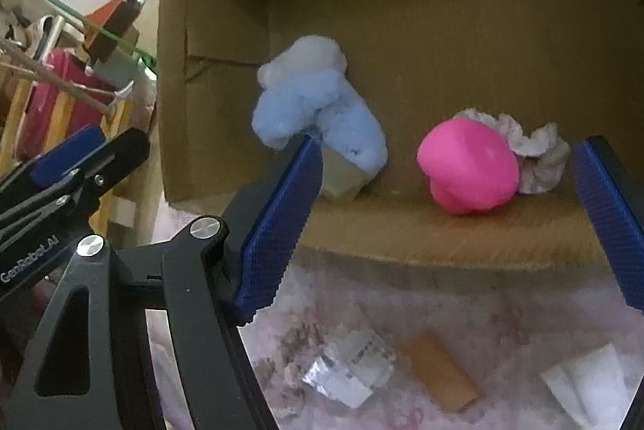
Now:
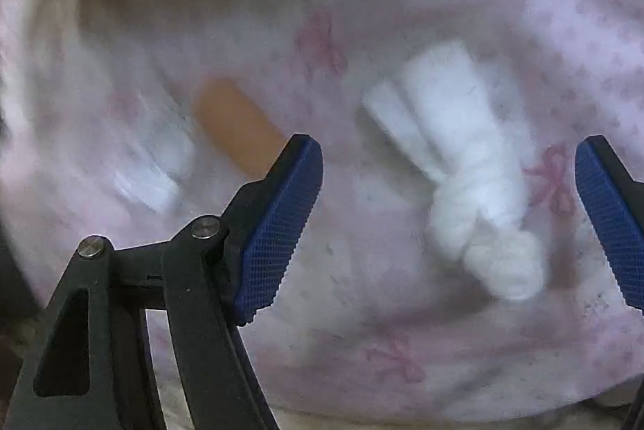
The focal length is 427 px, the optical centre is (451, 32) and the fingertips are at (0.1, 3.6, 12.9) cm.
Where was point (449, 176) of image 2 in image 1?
[590, 425]
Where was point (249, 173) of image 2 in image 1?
[438, 402]
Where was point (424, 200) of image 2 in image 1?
out of view
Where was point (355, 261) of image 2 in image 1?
out of view
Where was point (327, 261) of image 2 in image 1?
out of view
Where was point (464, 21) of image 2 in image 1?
[619, 334]
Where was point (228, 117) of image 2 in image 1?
[430, 361]
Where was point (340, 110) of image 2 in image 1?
[517, 369]
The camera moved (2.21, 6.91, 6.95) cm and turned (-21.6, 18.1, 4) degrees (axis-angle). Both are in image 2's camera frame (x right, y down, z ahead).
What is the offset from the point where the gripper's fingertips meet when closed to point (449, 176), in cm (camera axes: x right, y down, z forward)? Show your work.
In image 1: (590, 425)
Lens distortion: too large to triangulate
Estimated depth ≈ 11.9 cm
Right of the camera ≈ -0.1 cm
Down from the camera ≈ 4.2 cm
From the fingertips = (right, down, depth) − fingertips = (-0.1, 4.2, 11.9) − (0.1, 3.6, 12.9) = (-0.2, 0.6, -1.0) cm
Between the fingers? yes
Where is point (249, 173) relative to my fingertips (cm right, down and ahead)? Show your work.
In image 1: (438, 402)
Lens distortion: too large to triangulate
Estimated depth ≈ 15.1 cm
Right of the camera ≈ -8.1 cm
Down from the camera ≈ 5.7 cm
From the fingertips = (right, down, depth) − fingertips = (-8.1, 5.7, 15.1) − (0.1, 3.6, 12.9) = (-8.2, 2.1, 2.2) cm
Between the fingers? no
